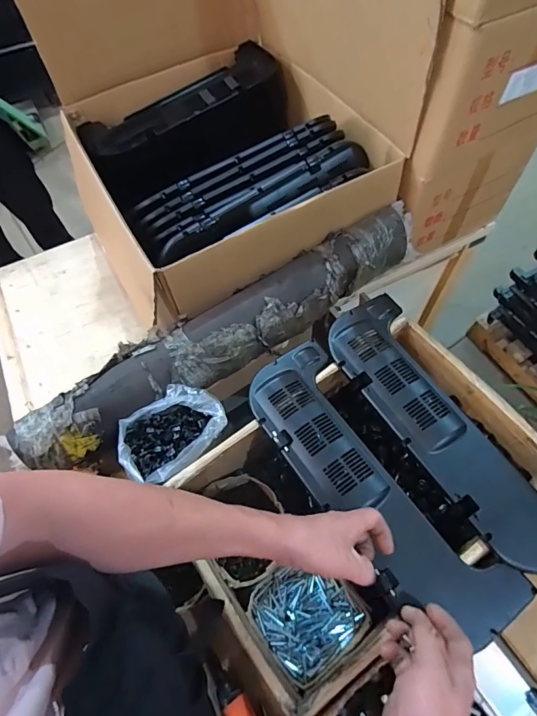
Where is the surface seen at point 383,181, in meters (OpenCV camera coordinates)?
(0.225, -0.344, 0.812)

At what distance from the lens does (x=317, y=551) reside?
449 millimetres

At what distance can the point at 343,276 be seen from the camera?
825mm

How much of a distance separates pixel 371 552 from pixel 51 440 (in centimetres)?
52.0

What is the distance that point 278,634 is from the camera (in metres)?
0.617

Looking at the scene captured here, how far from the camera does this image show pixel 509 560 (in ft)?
1.794

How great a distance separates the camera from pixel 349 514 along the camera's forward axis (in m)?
0.510

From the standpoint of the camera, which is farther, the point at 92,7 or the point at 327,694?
the point at 92,7

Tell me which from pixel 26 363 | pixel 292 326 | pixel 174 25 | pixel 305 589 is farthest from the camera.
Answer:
pixel 174 25

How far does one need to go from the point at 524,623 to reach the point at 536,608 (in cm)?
2.8

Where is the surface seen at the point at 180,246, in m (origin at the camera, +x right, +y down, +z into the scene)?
(-0.157, -0.199, 0.747)

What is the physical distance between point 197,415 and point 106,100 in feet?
2.581

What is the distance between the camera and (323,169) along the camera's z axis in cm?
80.6

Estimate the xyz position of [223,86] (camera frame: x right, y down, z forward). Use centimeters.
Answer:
(-11.0, -66.8, 103.6)

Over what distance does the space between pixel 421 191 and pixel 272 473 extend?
63.8 centimetres

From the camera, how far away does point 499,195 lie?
101.0cm

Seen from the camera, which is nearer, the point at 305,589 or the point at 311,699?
the point at 311,699

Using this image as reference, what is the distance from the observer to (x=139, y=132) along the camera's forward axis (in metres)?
0.947

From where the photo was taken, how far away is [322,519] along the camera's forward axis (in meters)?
0.490

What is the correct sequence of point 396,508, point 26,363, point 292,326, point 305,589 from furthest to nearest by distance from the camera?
point 26,363 > point 292,326 > point 305,589 > point 396,508

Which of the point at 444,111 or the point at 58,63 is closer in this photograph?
the point at 444,111

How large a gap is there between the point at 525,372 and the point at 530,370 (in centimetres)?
1.8

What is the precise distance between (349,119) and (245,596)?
0.973 metres
